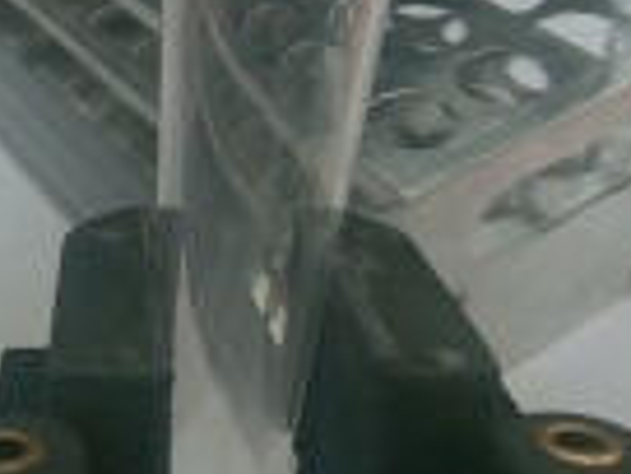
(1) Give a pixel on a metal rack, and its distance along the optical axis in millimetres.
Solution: column 521, row 48, 219 millimetres
